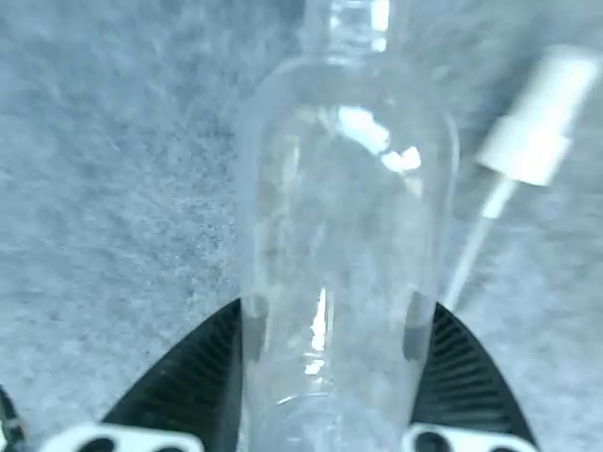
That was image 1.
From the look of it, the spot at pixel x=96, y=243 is 7 inches from the camera.
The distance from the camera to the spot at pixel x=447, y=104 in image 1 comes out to 6 inches.
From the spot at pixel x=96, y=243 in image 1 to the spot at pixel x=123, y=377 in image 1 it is 3 inches.
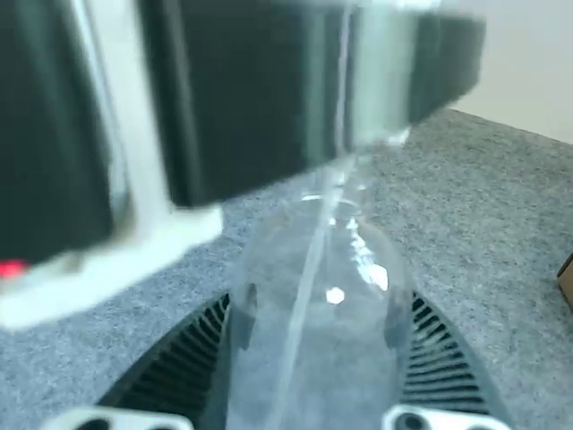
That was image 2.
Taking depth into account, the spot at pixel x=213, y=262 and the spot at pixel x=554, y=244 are 9 inches apart.
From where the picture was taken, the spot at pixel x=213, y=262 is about 10 inches away.
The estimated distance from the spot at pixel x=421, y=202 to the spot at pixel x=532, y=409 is 6 inches.
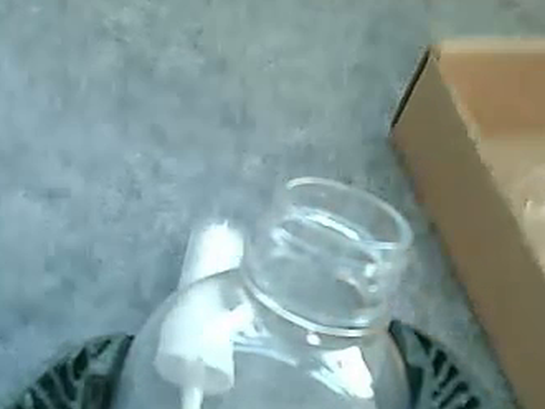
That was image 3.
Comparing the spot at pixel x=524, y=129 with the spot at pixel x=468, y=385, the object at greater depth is the spot at pixel x=524, y=129.
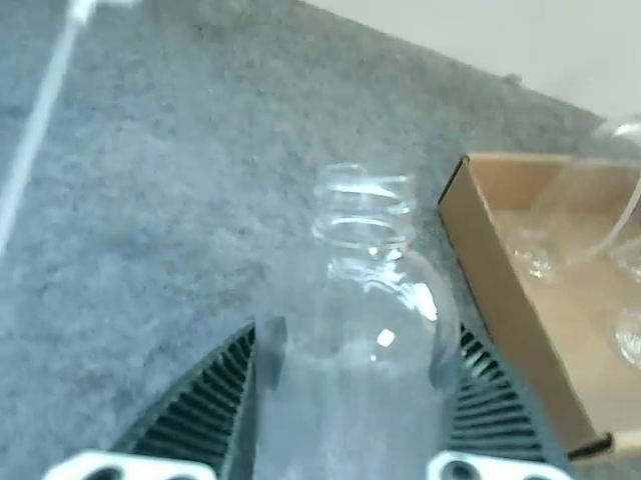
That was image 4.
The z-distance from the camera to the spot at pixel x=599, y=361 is 9 inches.
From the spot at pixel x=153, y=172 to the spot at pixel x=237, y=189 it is 2 inches.
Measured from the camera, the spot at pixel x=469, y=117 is 14 inches away.
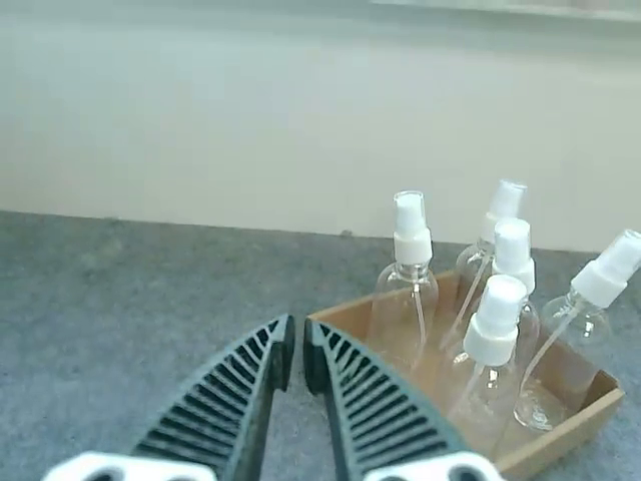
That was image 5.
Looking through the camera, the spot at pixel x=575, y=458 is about 11 inches away.
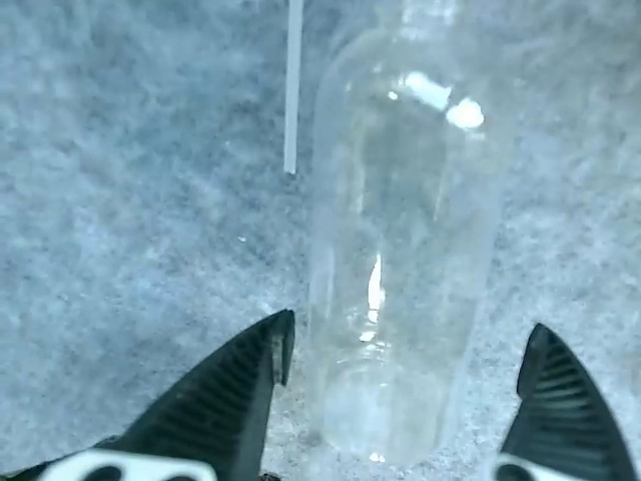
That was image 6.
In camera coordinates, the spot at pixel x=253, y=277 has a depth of 5 inches.
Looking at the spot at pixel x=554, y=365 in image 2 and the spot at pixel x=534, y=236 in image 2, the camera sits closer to the spot at pixel x=554, y=365 in image 2.
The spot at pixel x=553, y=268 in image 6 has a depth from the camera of 5 inches.
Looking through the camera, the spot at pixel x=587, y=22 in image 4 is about 14 inches away.
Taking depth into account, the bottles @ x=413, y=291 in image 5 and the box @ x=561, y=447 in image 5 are 5 inches apart.
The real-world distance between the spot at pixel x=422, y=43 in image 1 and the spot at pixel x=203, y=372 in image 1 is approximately 5 inches.
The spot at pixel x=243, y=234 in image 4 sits 9 inches from the camera.
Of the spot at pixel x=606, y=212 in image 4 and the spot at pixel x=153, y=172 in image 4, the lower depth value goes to the spot at pixel x=153, y=172 in image 4.
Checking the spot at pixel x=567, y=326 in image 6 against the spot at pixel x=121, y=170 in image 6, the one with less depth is the spot at pixel x=121, y=170 in image 6.
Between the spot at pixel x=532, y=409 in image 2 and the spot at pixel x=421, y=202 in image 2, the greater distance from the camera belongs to the spot at pixel x=421, y=202 in image 2.
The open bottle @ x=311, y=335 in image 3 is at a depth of 4 inches.
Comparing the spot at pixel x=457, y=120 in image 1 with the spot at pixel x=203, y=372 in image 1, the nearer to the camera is the spot at pixel x=203, y=372 in image 1.
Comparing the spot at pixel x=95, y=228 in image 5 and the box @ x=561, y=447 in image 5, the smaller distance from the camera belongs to the box @ x=561, y=447 in image 5.
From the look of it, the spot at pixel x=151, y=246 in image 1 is 7 inches from the camera.
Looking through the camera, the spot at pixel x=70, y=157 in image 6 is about 5 inches away.
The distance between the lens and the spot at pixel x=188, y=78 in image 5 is 17 inches.
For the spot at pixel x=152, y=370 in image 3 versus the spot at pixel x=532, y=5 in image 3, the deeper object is the spot at pixel x=532, y=5 in image 3.
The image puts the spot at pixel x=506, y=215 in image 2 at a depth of 12 inches.
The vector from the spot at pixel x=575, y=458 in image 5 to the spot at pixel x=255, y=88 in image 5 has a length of 15 inches.
